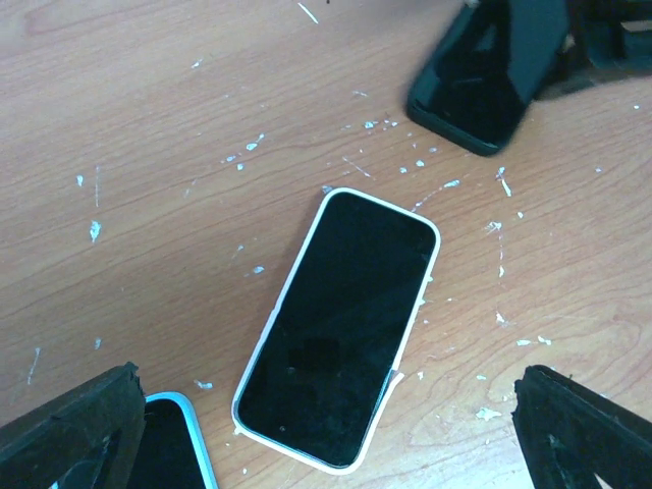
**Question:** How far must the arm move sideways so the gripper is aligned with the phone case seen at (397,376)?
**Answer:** Right by 40 mm.

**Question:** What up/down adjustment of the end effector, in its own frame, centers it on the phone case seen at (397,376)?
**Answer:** Down by 91 mm.

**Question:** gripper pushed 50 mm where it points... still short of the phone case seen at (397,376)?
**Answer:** Yes.

